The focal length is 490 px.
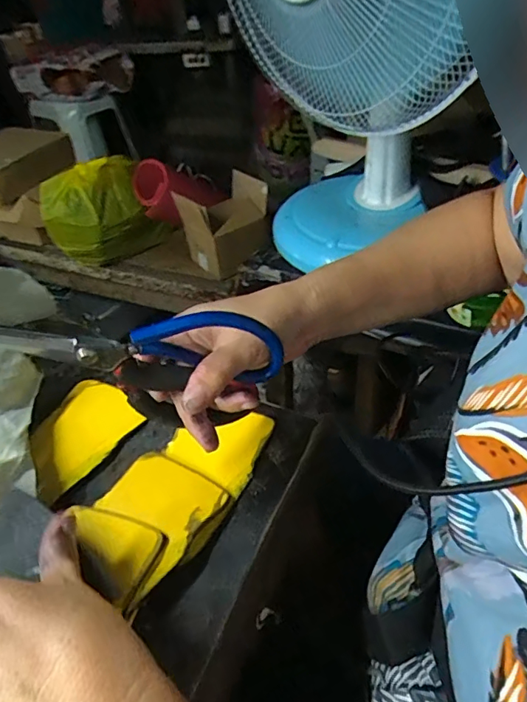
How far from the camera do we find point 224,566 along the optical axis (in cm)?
32.6

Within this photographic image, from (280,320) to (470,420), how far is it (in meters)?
0.129

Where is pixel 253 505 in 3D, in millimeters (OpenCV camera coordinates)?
(-7, 113, 358)

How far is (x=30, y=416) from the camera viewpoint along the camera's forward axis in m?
0.407

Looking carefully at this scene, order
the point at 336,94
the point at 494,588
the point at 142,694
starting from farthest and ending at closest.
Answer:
the point at 336,94 → the point at 494,588 → the point at 142,694

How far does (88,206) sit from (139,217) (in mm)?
109

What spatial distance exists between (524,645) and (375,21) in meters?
0.492

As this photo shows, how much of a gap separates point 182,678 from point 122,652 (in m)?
0.097

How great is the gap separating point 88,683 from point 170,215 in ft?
3.432

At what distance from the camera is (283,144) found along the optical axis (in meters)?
1.860

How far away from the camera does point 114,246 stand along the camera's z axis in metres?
1.096

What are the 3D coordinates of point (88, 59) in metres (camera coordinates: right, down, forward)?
(-0.630, -1.048, 1.756)

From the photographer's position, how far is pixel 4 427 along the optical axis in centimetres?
39.0

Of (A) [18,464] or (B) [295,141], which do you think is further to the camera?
(B) [295,141]

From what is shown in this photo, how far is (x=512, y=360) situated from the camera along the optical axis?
0.847ft

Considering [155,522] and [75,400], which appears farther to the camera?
[75,400]

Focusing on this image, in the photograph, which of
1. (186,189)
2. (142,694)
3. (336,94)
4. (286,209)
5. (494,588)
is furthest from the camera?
(186,189)

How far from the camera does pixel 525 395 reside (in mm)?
241

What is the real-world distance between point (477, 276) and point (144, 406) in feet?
0.887

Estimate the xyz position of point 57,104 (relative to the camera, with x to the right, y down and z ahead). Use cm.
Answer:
(-75.4, -90.6, 179.5)

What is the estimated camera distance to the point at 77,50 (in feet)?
5.816

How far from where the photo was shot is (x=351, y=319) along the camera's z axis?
364 mm

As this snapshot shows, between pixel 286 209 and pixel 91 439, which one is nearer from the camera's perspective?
pixel 91 439
